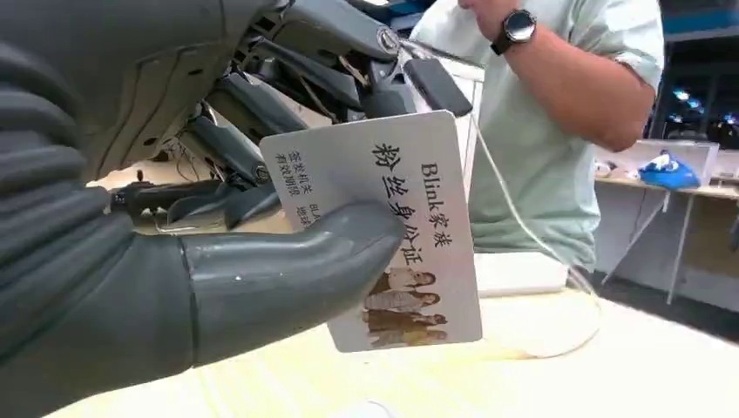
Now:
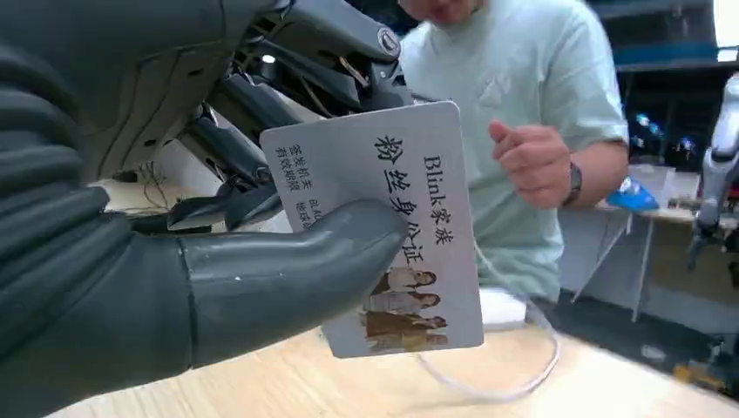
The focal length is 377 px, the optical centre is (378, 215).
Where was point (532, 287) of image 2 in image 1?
[568, 257]
